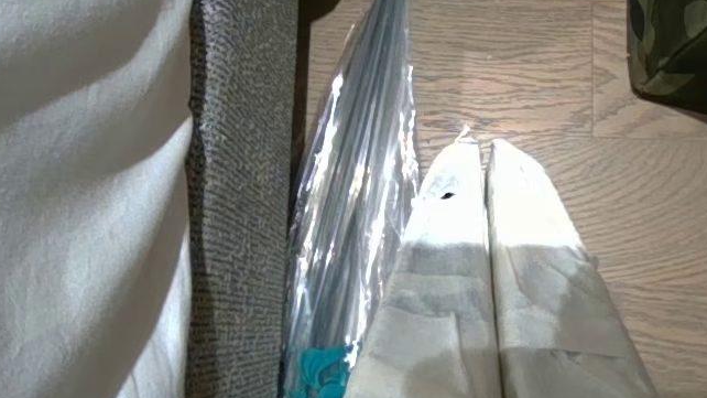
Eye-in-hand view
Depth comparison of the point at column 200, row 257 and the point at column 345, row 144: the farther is the point at column 345, row 144.
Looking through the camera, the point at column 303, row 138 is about 26.9 inches away.
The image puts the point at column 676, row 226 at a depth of 24.9 inches.
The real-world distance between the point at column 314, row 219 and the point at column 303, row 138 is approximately 3.9 inches.
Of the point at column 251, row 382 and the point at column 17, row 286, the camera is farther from the point at column 251, row 382.
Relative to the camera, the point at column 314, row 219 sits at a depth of 24.5 inches.
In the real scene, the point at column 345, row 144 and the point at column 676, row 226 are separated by 12.3 inches, point to point.
